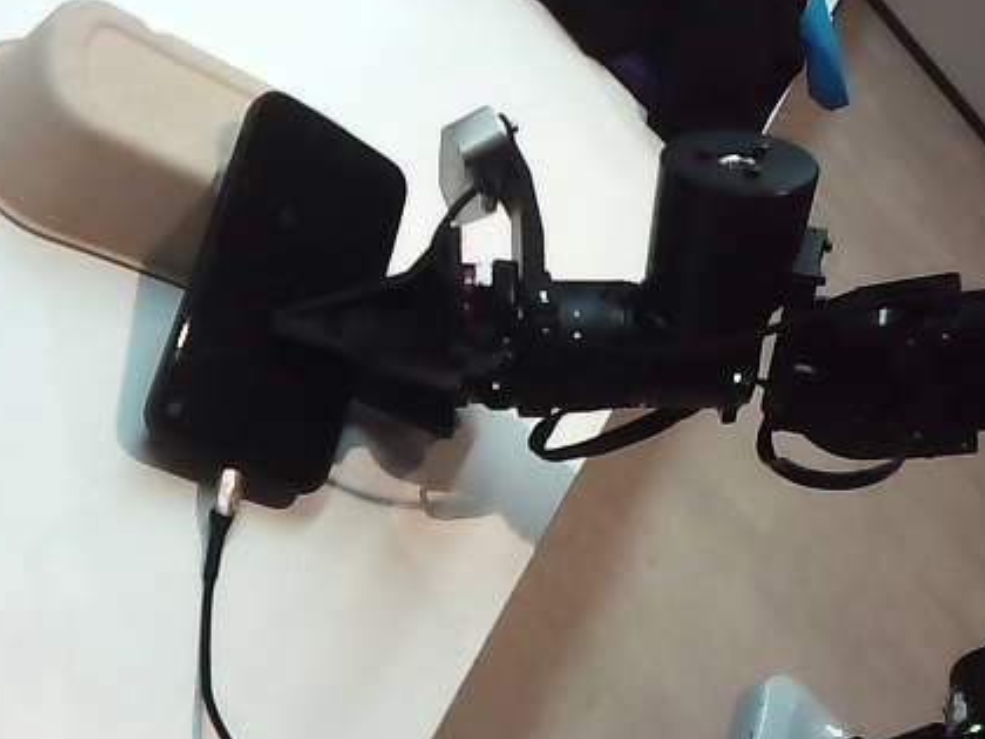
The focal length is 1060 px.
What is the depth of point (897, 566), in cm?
248.6
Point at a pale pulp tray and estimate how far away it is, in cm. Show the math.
Position in the image: (83, 127)
Edge pixels: (49, 240), (138, 20)
Apparent size = √((138 − 49)² + (240 − 20)²) = 237 px
Actual size ≈ 10.3 cm
Depth = focal length × actual size / apparent size = 1060 × 10.3 / 237 = 46.1 cm
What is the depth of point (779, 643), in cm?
202.7
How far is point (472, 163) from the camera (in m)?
0.441
